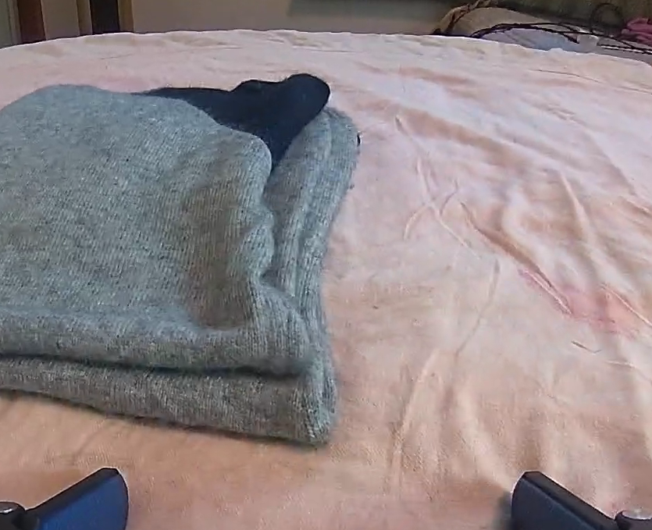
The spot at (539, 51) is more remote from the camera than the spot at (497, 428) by 50 centimeters.
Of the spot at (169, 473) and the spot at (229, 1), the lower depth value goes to the spot at (169, 473).
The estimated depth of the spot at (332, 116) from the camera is 31 centimeters.
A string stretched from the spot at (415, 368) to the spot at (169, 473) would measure 8 centimeters.
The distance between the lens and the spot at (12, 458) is 14 centimeters.
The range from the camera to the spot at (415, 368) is 18 centimeters.
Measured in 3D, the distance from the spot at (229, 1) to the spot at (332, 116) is 122 centimeters.
